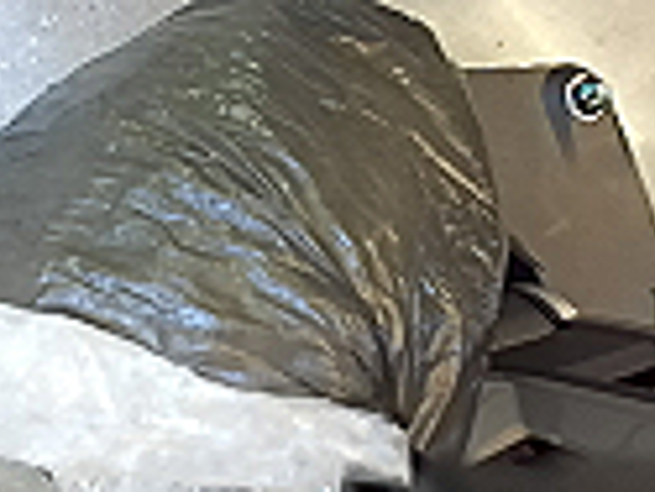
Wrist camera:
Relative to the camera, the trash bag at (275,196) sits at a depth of 16 centimetres.
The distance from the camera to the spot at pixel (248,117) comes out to 18 centimetres.
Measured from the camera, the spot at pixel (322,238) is 15 centimetres away.
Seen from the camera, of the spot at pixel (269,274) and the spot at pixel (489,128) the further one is the spot at pixel (489,128).
